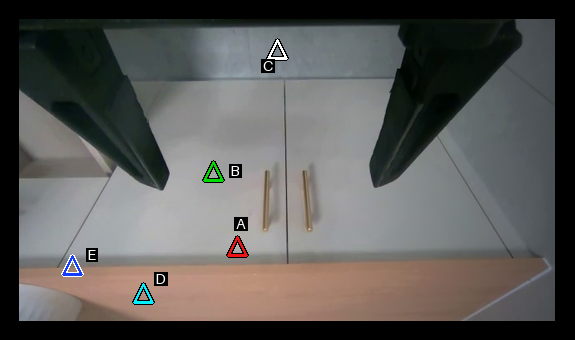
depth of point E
45.9 centimetres
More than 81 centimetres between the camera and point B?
no
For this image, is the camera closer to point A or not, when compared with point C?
yes
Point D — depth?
50.4 centimetres
